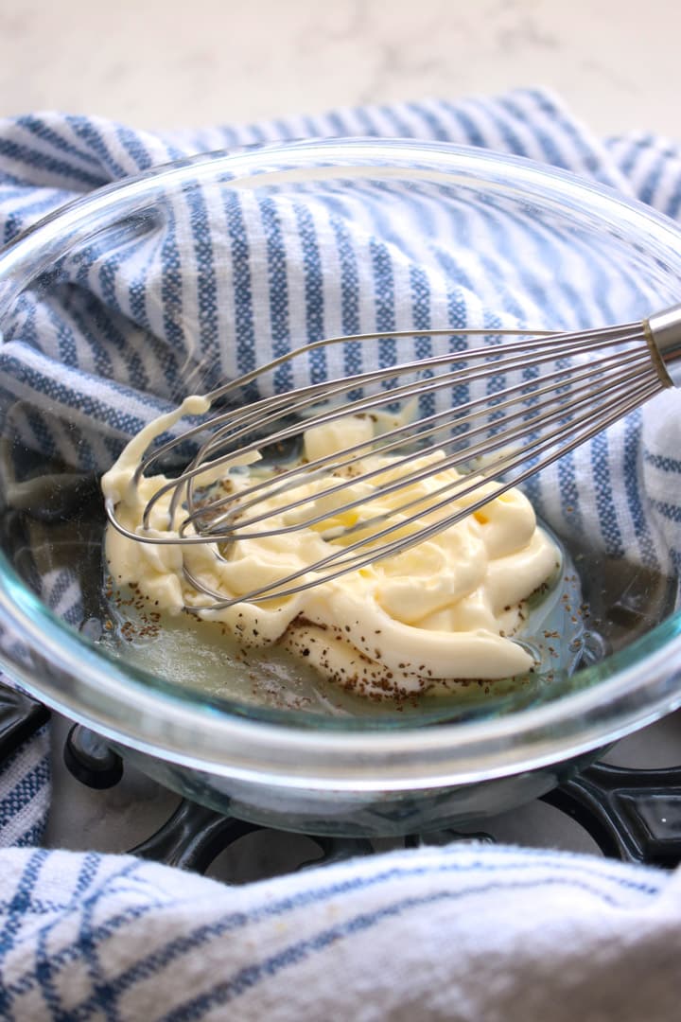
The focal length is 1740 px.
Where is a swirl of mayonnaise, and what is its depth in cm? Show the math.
Position in the image: (369, 602)
Endpoints: (108, 528), (522, 608)
Apparent size = √((522 − 108)² + (608 − 528)²) = 422 px
True size ≈ 11.0 cm
Distance from the camera = focal length × true size ÷ apparent size = 1740 × 11.0 ÷ 422 = 45.4 cm
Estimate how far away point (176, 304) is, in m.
0.508
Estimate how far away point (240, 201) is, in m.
0.506
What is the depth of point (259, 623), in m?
0.452
